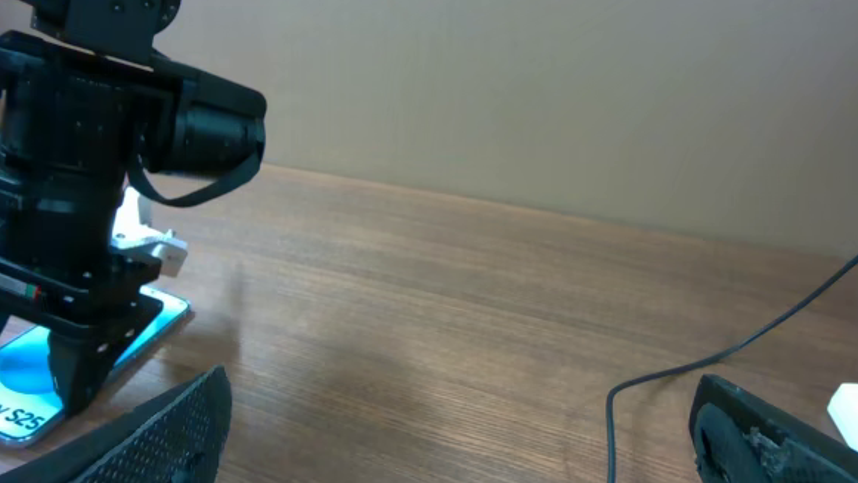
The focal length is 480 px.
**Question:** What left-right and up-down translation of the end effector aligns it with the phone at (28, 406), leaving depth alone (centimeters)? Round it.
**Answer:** left: 27 cm, down: 15 cm

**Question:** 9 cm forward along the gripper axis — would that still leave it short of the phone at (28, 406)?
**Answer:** yes

